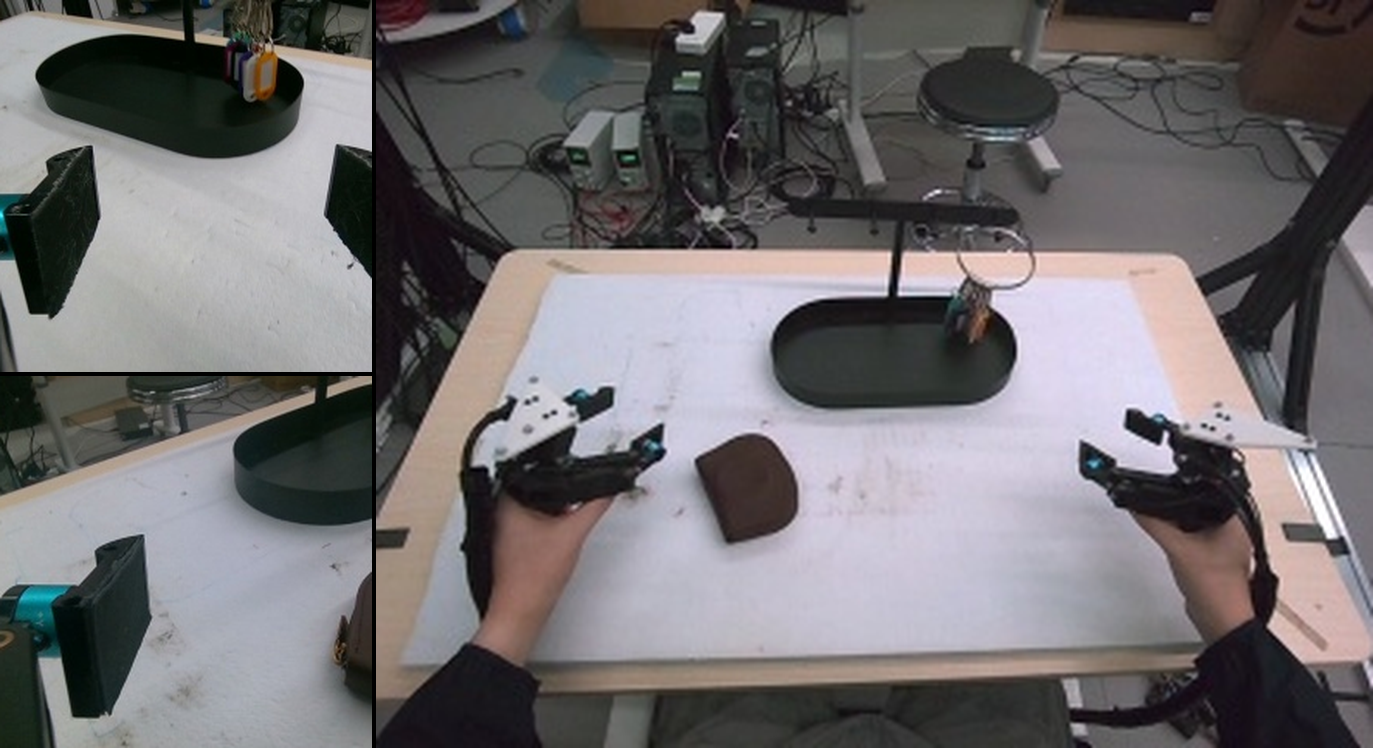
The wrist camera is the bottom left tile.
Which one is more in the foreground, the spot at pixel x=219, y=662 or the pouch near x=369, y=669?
the pouch near x=369, y=669
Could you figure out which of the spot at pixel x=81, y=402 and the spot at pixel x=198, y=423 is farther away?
the spot at pixel x=198, y=423
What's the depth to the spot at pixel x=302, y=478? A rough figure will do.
0.33m
